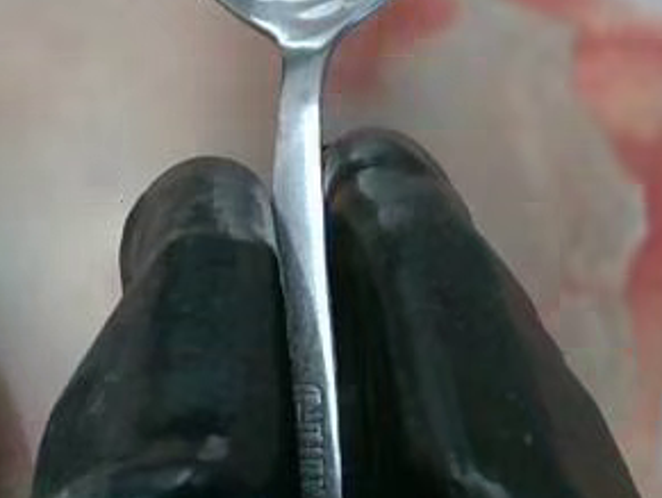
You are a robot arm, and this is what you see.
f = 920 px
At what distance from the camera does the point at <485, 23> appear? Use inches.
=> Approximately 7.6 inches.
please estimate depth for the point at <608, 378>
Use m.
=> Approximately 0.141 meters.
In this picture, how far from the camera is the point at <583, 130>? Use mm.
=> Approximately 175 millimeters.
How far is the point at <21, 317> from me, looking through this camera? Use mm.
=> Approximately 136 millimeters.
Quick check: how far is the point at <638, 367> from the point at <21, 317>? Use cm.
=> Approximately 9.4 centimeters.
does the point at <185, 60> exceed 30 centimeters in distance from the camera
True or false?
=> False.
